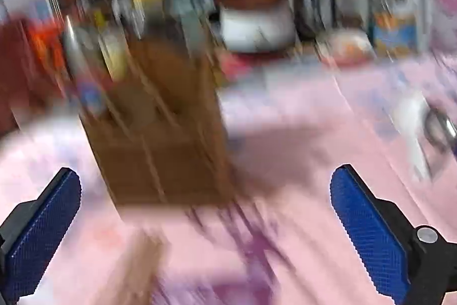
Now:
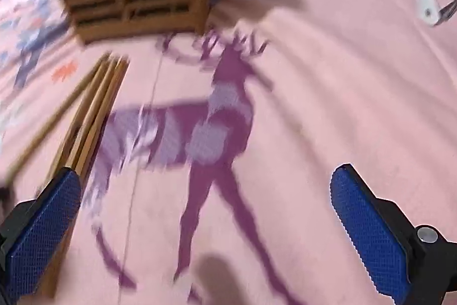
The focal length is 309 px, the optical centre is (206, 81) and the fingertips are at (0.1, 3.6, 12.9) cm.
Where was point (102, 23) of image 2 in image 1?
[140, 198]
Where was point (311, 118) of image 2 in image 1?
[328, 295]
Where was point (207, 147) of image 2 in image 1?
out of view
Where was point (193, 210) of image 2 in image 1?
out of view
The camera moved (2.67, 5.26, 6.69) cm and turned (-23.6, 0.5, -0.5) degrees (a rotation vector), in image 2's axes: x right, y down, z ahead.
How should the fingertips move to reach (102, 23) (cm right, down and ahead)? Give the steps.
Match in image 1: (140, 198)
Lens distortion: too large to triangulate
Depth by eye: about 30.0 cm
Right of the camera: about -10.6 cm
Down from the camera: about -5.9 cm
Offset = (right, down, depth) - fingertips = (-10.6, -5.9, 30.0) - (0.1, 3.6, 12.9) = (-10.7, -9.5, 17.1) cm
Would closing now pinch that exact spot? no
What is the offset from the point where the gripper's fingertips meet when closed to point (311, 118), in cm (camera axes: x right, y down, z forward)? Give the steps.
Match in image 1: (328, 295)
Lens distortion: too large to triangulate
Depth by eye: about 18.4 cm
Right of the camera: about 6.6 cm
Down from the camera: about 2.3 cm
Offset = (right, down, depth) - fingertips = (6.6, 2.3, 18.4) - (0.1, 3.6, 12.9) = (6.5, -1.3, 5.5) cm
Would closing now pinch that exact spot? no
